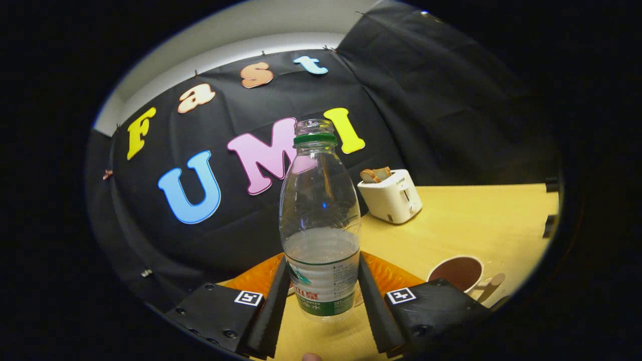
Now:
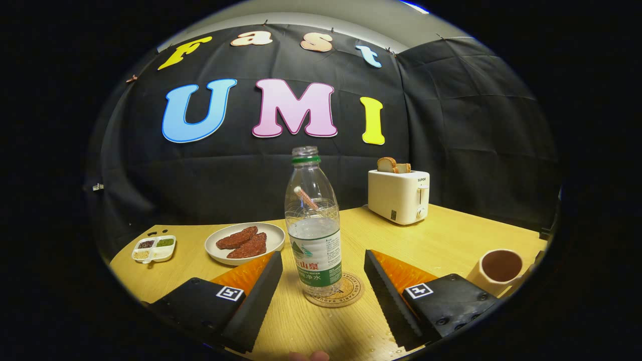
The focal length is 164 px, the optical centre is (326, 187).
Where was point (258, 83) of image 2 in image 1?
[228, 146]
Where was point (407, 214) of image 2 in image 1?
[400, 214]
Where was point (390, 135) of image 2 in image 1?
[367, 133]
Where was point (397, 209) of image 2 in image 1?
[390, 212]
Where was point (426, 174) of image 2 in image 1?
[404, 173]
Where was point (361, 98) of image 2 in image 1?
[324, 114]
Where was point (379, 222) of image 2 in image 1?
[381, 226]
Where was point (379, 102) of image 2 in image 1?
[343, 107]
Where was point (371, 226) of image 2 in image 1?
[374, 232]
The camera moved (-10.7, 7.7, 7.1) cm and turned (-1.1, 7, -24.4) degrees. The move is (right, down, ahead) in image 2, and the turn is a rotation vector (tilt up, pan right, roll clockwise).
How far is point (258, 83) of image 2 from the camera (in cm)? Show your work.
In image 1: (228, 146)
Lens distortion: too large to triangulate
Depth ≈ 48.4 cm
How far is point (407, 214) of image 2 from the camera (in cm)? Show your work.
In image 1: (400, 214)
Lens distortion: too large to triangulate
Depth ≈ 41.1 cm
